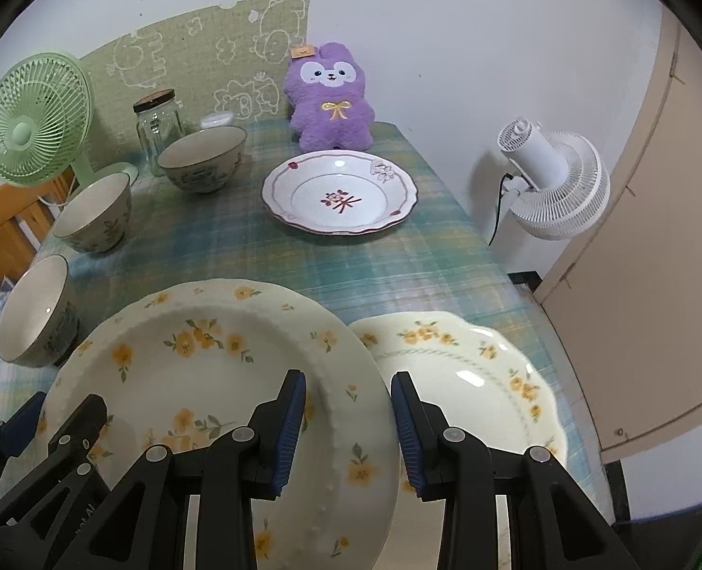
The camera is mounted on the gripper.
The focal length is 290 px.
Estimate the camera's range to the spot at pixel (x=345, y=468).
3.6 in.
From the camera's point of view, how much farther is the spot at pixel (x=195, y=391) than the spot at pixel (x=260, y=548)?
2.6 in.
i need the depth for the spot at pixel (x=246, y=471)
2.4 in.
